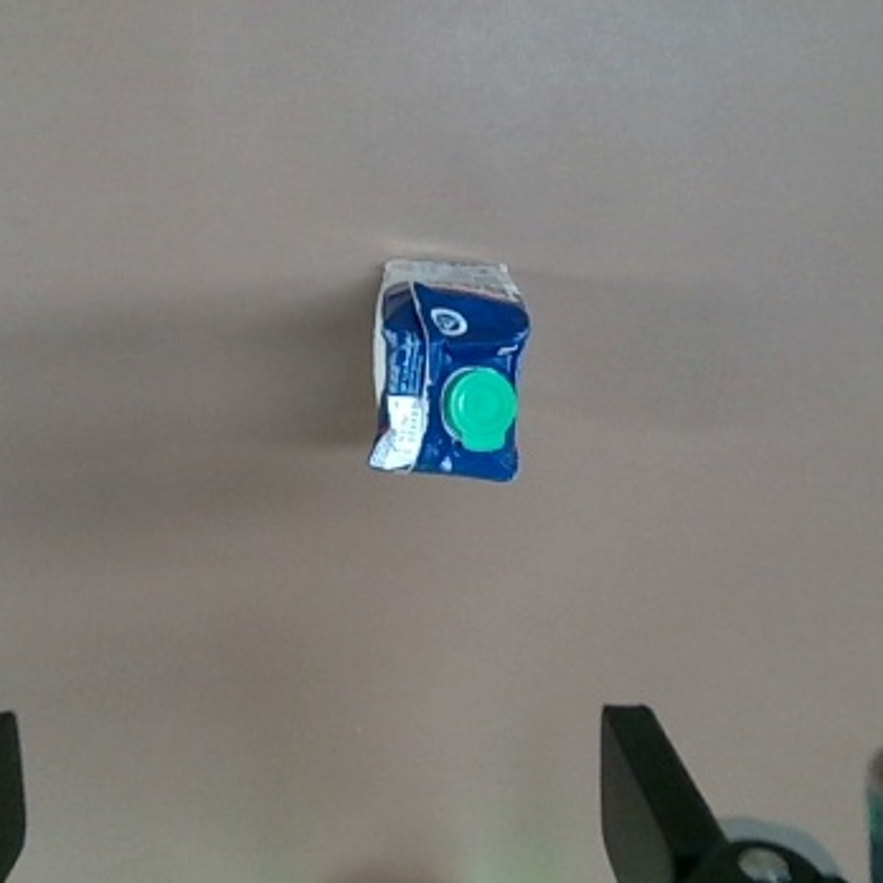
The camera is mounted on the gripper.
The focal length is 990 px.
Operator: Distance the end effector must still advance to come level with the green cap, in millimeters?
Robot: About 261 mm
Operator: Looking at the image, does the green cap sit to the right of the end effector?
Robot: Yes
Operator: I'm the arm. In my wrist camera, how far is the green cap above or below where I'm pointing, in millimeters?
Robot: 16 mm up
